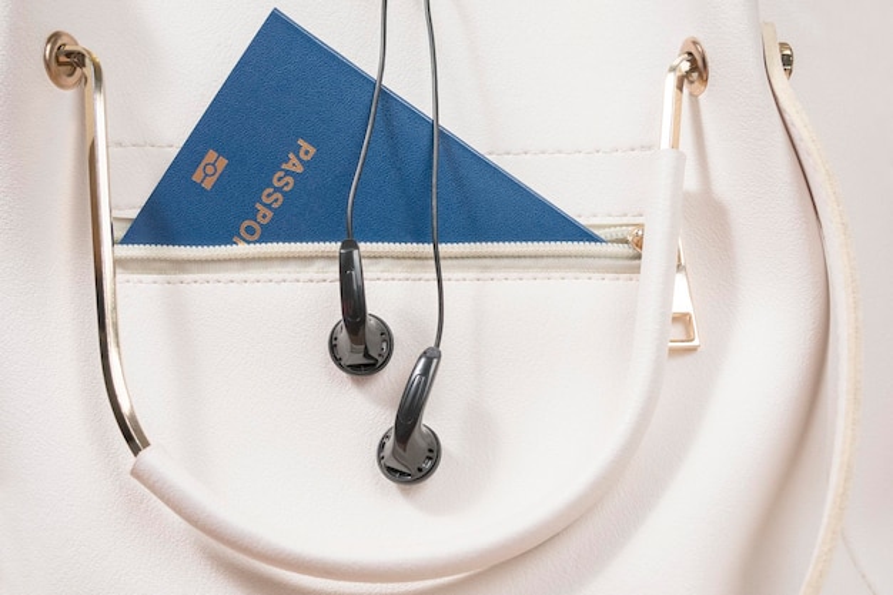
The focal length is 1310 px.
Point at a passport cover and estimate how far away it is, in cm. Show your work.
Pixel: (314, 164)
Edge pixels: (186, 143), (596, 237)
Apparent span = √((596 - 186)² + (237 - 143)²) = 421 px
Physical span ≈ 11.4 cm
Depth = focal length × physical span / apparent span = 1310 × 11.4 / 421 = 35.5 cm
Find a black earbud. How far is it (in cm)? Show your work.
Pixel: (355, 323)
Edge pixels: (345, 240), (365, 374)
Apparent span = √((365 - 345)² + (374 - 240)²) = 135 px
Physical span ≈ 3.5 cm
Depth = focal length × physical span / apparent span = 1310 × 3.5 / 135 = 34.0 cm
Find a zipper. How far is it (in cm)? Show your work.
Pixel: (394, 251)
Edge pixels: (116, 256), (634, 247)
Apparent span = √((634 - 116)² + (256 - 247)²) = 518 px
Physical span ≈ 13.9 cm
Depth = focal length × physical span / apparent span = 1310 × 13.9 / 518 = 35.2 cm
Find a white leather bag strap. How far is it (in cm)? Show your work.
Pixel: (504, 540)
Edge pixels: (251, 557), (666, 334)
Apparent span = √((666 - 251)² + (557 - 334)²) = 471 px
Physical span ≈ 11.5 cm
Depth = focal length × physical span / apparent span = 1310 × 11.5 / 471 = 32.0 cm
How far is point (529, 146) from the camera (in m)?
0.356
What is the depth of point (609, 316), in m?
0.347
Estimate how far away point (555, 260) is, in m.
0.351
